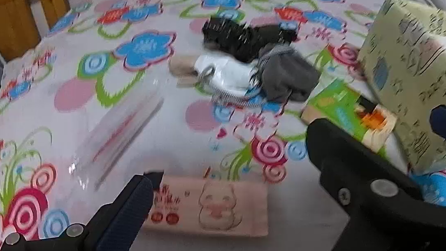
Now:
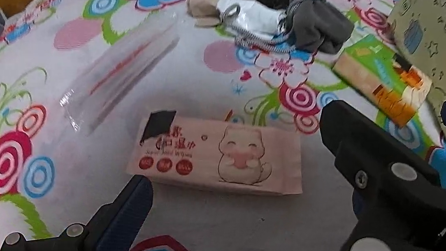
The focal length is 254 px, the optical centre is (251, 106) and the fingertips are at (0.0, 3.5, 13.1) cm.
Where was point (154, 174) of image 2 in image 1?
[150, 224]
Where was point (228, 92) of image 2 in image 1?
[207, 150]
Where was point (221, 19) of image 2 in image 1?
[199, 78]
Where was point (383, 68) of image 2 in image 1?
[345, 116]
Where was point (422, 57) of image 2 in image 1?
[388, 94]
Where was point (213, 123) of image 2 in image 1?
[194, 180]
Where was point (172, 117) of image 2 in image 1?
[160, 177]
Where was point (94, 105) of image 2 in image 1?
[97, 167]
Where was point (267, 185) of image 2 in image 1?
[239, 230]
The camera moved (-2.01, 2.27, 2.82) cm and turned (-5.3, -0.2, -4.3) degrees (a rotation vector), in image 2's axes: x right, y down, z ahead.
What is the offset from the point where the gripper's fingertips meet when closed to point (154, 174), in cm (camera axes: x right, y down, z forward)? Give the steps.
In image 1: (150, 224)
Lens distortion: too large to triangulate
Depth ≈ 11.8 cm
Right of the camera ≈ -4.8 cm
Down from the camera ≈ 3.4 cm
Offset = (right, down, depth) - fingertips = (-4.8, 3.4, 11.8) - (0.0, 3.5, 13.1) = (-4.8, -0.1, -1.3) cm
Between the fingers? maybe
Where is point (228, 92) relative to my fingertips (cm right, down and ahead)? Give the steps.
In image 1: (207, 150)
Lens distortion: small
Corrected for the turn = (207, 150) rotated by (5.3, 0.2, 4.3) degrees = (206, 123)
Disparity in y = 123 - 92 = 31 px
Pixels from centre = 123 - 106 = 17 px
Depth = (focal length * move down - pixels from centre * move ahead) / disparity = (254 * 2.27 - 17 * 2.82) / 31 = (576.58 - 47.94) / 31 = 528.64 / 31 = 17.1 cm
Right of the camera = (x - centre x) * depth / focal length = (228 - 251) * 17.1 / 254 = -1.5 cm
Down from the camera = (y - centre y) * depth / focal length = (92 - 106) * 17.1 / 254 = -0.9 cm
Offset = (right, down, depth) - fingertips = (-1.5, -0.9, 17.1) - (0.0, 3.5, 13.1) = (-1.5, -4.4, 4.0) cm
Between the fingers? no
